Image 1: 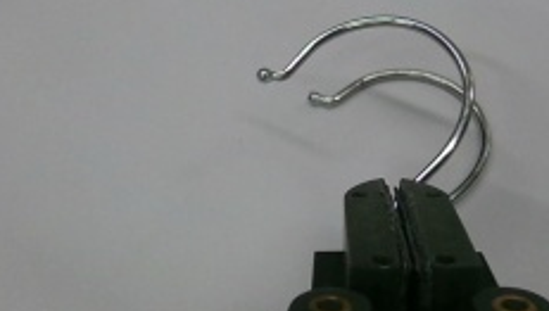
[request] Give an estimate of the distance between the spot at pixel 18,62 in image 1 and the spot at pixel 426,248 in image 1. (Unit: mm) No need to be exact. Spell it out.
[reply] one hundred sixty-four millimetres
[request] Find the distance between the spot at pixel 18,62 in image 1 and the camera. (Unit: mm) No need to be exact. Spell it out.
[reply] one hundred ninety millimetres
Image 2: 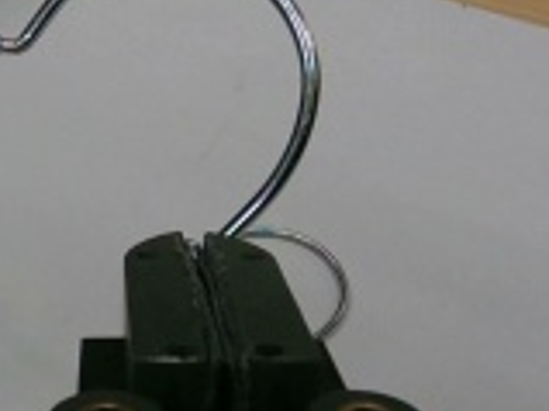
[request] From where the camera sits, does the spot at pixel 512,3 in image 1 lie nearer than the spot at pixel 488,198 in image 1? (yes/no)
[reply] no
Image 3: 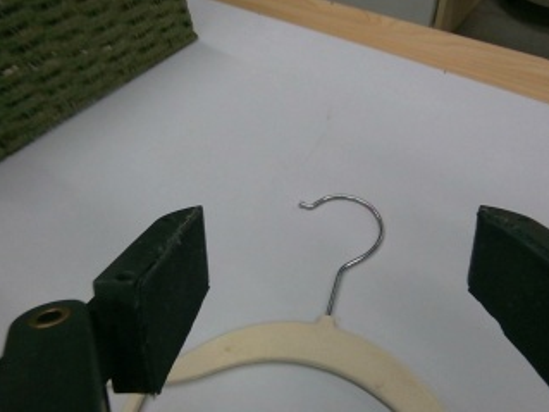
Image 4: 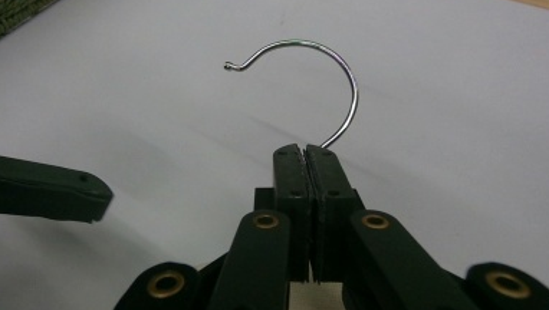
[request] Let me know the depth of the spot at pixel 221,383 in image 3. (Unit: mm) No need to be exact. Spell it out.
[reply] one hundred sixty-nine millimetres
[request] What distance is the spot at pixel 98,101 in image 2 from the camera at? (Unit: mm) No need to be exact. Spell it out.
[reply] two hundred eighty-four millimetres
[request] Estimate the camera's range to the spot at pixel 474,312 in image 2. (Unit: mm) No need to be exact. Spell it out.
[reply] two hundred twenty-four millimetres
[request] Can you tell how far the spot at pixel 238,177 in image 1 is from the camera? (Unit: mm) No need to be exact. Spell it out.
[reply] one hundred forty-four millimetres
